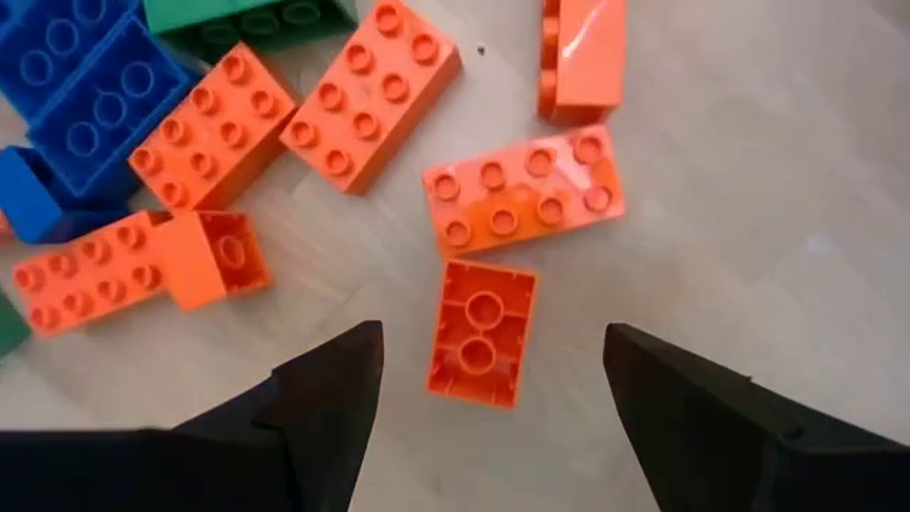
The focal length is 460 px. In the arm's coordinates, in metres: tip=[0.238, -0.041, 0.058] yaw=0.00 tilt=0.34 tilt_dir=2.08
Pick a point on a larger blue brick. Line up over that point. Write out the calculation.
Larger blue brick: at (51, 29)
Spot straight below the gripper: (511, 307)
Error right in the picture ≈ -0.166 m
Error up in the picture ≈ 0.097 m
Picture right, in the arm's axes = (cos(yaw), sin(yaw)) = (cos(0.00), sin(0.00)) = (1.000, 0.000)
Picture up, in the arm's axes = (-sin(yaw), cos(yaw)) = (0.000, 1.000)
Move = error right * picture right + error up * picture up = -0.166 * (1.000, 0.000) + 0.097 * (0.000, 1.000) = (-0.166, 0.097) m
Target = tip + move = (0.238, -0.041) + (-0.166, 0.097) = (0.072, 0.056) m
Length of the move = sqrt((-0.166)^2 + 0.097^2) = 0.192 m
Lined up before the move (within 0.02 m)? 0.192 >= 0.02, so no
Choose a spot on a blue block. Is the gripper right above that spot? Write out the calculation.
Blue block: at (131, 83)
Spot straight below the gripper: (511, 307)
Error right in the picture ≈ -0.135 m
Error up in the picture ≈ 0.077 m
Picture right, in the arm's axes = (cos(yaw), sin(yaw)) = (cos(0.00), sin(0.00)) = (1.000, 0.000)
Picture up, in the arm's axes = (-sin(yaw), cos(yaw)) = (0.000, 1.000)
Move = error right * picture right + error up * picture up = -0.135 * (1.000, 0.000) + 0.077 * (0.000, 1.000) = (-0.135, 0.077) m
Target = tip + move = (0.238, -0.041) + (-0.135, 0.077) = (0.103, 0.036) m
Length of the move = sqrt((-0.135)^2 + 0.077^2) = 0.155 m
Lined up (within 0.02 m)? 0.155 >= 0.02, so no
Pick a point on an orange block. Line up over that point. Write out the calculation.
Orange block: at (209, 150)
Spot straight below the gripper: (511, 307)
Error right in the picture ≈ -0.106 m
Error up in the picture ≈ 0.053 m
Picture right, in the arm's axes = (cos(yaw), sin(yaw)) = (cos(0.00), sin(0.00)) = (1.000, 0.000)
Picture up, in the arm's axes = (-sin(yaw), cos(yaw)) = (0.000, 1.000)
Move = error right * picture right + error up * picture up = -0.106 * (1.000, 0.000) + 0.053 * (0.000, 1.000) = (-0.106, 0.053) m
Target = tip + move = (0.238, -0.041) + (-0.106, 0.053) = (0.132, 0.012) m
Length of the move = sqrt((-0.106)^2 + 0.053^2) = 0.119 m
Lined up before the move (within 0.02 m)? 0.119 >= 0.02, so no
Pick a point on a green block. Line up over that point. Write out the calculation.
Green block: at (204, 26)
Spot straight below the gripper: (511, 307)
Error right in the picture ≈ -0.101 m
Error up in the picture ≈ 0.092 m
Picture right, in the arm's axes = (cos(yaw), sin(yaw)) = (cos(0.00), sin(0.00)) = (1.000, 0.000)
Picture up, in the arm's axes = (-sin(yaw), cos(yaw)) = (0.000, 1.000)
Move = error right * picture right + error up * picture up = -0.101 * (1.000, 0.000) + 0.092 * (0.000, 1.000) = (-0.101, 0.092) m
Target = tip + move = (0.238, -0.041) + (-0.101, 0.092) = (0.137, 0.051) m
Length of the move = sqrt((-0.101)^2 + 0.092^2) = 0.137 m
Lined up before the move (within 0.02 m)? 0.137 >= 0.02, so no
